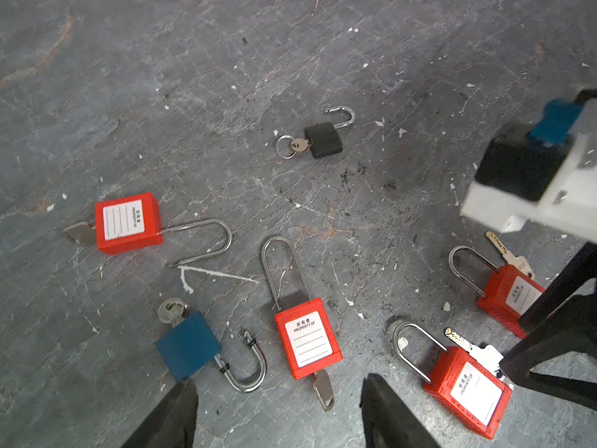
**To help a person at the camera spot the blue padlock at column 190, row 347, should I tell them it's left or right of the lock at column 511, row 292?
A. right
B. left**
B

**Tapping the blue padlock at column 190, row 347 on its right edge sends it which way, away from the centre or toward the centre of the image?
A. toward the centre
B. away from the centre**
B

**When the red padlock at column 303, row 325 is pulled away from the lock at column 511, row 292, which side of the red padlock at column 303, row 325 goes last, right or left?
A. right
B. left**
A

